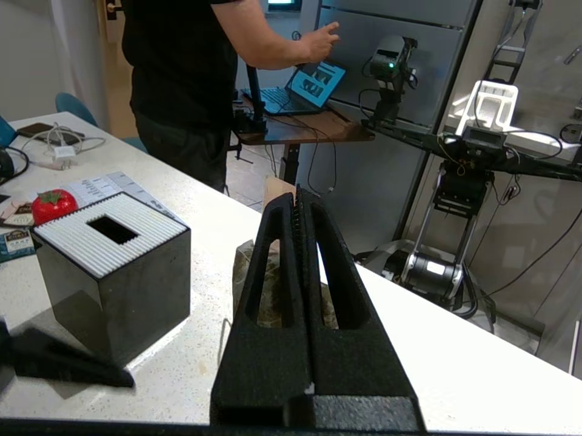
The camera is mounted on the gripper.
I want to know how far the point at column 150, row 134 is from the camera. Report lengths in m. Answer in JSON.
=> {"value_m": 1.1}
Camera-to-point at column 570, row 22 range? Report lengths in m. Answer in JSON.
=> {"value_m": 1.6}
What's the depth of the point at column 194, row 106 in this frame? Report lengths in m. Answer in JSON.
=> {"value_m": 1.1}
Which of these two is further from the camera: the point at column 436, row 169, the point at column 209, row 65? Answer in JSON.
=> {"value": "point at column 436, row 169"}
